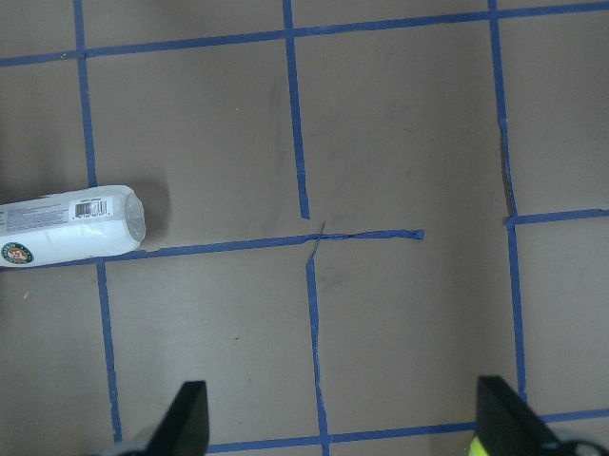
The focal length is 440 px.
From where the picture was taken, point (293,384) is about 52.3 cm away.
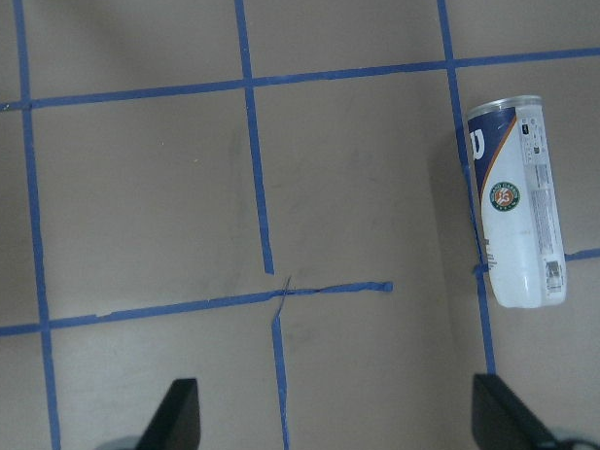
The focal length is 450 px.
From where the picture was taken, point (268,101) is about 50.9 cm away.
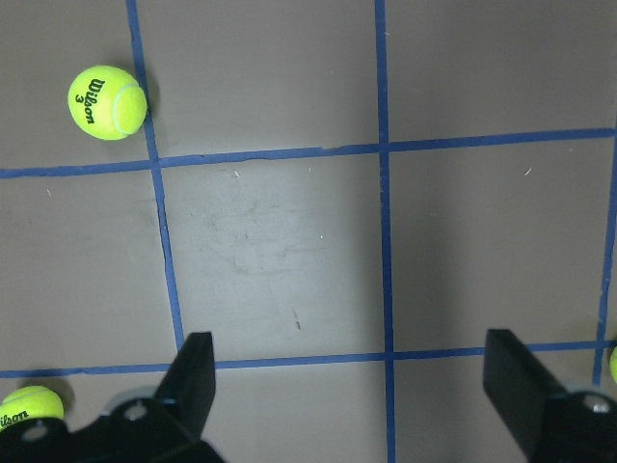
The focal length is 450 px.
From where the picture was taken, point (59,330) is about 51.6 cm away.
